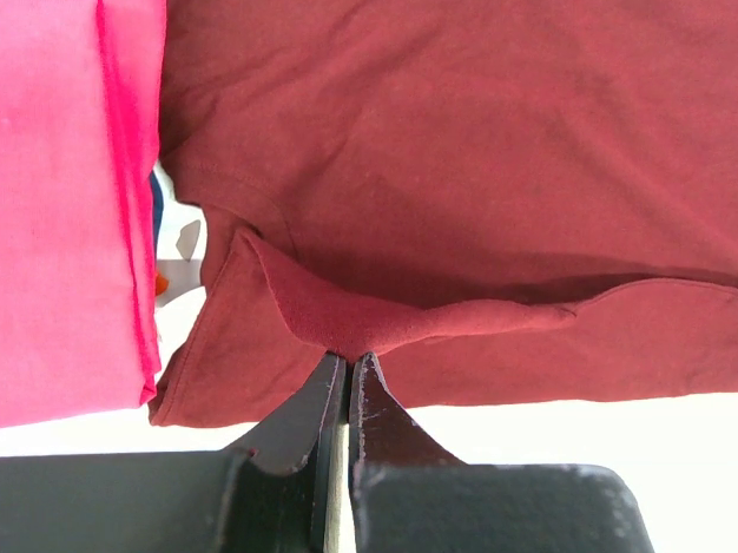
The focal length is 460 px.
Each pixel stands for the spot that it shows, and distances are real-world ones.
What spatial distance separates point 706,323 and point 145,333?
428 millimetres

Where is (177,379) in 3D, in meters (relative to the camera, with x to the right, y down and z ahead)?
(-0.123, 0.066, 0.296)

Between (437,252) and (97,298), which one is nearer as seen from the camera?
(97,298)

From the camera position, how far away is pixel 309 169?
289mm

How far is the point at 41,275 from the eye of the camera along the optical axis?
202 millimetres

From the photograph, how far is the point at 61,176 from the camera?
0.188 metres

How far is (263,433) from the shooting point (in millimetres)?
80

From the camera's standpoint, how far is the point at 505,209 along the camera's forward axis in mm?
320

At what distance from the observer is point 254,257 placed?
11.15 inches

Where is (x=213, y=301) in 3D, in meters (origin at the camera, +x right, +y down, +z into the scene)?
(-0.096, 0.015, 0.285)

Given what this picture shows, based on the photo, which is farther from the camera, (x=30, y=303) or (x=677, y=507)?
(x=677, y=507)

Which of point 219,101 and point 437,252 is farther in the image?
point 437,252

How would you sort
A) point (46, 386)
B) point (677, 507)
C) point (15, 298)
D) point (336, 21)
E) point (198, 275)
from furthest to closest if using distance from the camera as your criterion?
point (677, 507)
point (198, 275)
point (336, 21)
point (46, 386)
point (15, 298)

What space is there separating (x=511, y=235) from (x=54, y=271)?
0.271 m

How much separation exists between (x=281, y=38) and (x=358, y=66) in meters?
0.047

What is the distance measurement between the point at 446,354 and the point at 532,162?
0.151 meters

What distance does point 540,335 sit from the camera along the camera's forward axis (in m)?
0.355

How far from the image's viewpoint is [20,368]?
21.4cm

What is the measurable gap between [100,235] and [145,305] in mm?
44

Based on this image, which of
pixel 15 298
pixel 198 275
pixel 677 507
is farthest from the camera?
pixel 677 507

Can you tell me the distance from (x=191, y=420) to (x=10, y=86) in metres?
0.225

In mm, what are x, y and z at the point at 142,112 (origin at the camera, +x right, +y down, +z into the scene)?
(-103, -75, 210)

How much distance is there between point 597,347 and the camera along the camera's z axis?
36.9cm
